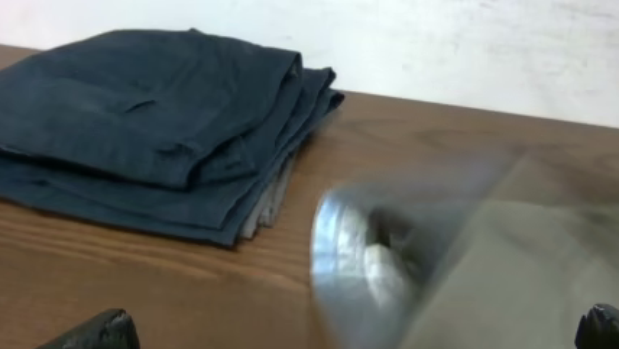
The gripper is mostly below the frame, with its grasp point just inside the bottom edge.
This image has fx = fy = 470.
[request] Need the left-right offset of the navy garment at (61, 136) wrt the fingertips. A rough figure will do. Don't use digits.
[reply] Left by nine inches
[request] Moving forward 4 inches along where it's aimed, does the hand stay short of the navy garment at (61, 136)? True or false?
[reply] True
